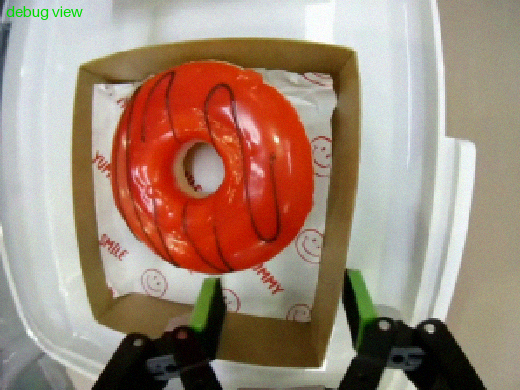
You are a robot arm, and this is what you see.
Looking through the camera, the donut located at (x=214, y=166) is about 144 mm away.
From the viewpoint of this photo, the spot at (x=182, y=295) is 165 mm away.
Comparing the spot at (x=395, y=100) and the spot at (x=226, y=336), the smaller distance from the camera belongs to the spot at (x=395, y=100).
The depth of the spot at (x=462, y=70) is 119 mm.
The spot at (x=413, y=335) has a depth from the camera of 91 mm.
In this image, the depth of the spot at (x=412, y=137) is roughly 125 mm.
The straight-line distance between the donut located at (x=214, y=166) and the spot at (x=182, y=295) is 80 mm.
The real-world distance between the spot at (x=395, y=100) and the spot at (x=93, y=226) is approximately 171 mm.
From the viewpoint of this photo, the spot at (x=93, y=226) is 147 mm away.
